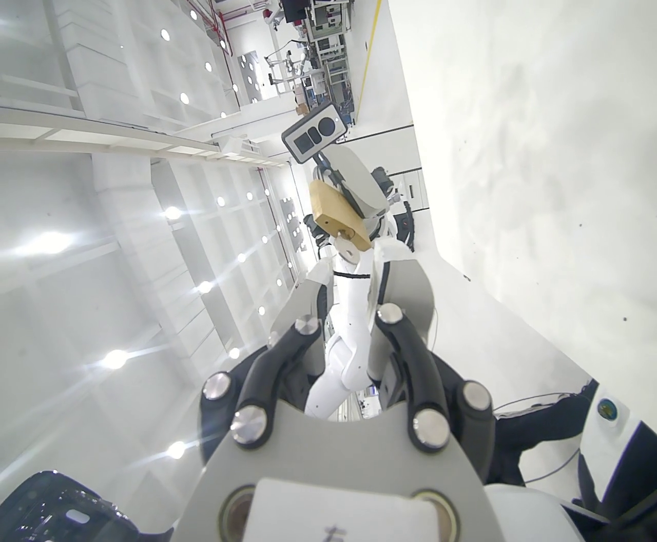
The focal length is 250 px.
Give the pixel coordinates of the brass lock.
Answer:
(334,213)

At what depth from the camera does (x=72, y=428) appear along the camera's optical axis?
2.449 metres

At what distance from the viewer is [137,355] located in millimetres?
3411

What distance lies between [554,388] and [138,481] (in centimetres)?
465.4

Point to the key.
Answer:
(349, 253)

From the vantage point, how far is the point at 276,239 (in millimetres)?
7579

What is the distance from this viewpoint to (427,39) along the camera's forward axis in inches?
14.96

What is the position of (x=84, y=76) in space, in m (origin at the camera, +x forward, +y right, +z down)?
(3.118, -3.442, -2.659)

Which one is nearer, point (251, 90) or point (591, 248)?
point (591, 248)

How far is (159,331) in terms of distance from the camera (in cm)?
381.4

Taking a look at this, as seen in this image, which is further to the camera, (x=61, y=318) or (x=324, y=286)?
(x=61, y=318)

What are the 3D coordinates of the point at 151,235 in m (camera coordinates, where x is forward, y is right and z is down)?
(3.875, -2.809, -0.421)

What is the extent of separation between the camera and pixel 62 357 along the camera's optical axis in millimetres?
2499

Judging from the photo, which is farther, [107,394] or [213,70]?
[213,70]

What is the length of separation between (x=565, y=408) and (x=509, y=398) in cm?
72.7

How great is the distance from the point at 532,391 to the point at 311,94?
22.453 ft

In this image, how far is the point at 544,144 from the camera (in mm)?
212

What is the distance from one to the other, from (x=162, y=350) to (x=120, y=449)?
4.484 ft

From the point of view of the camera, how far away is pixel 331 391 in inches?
20.21
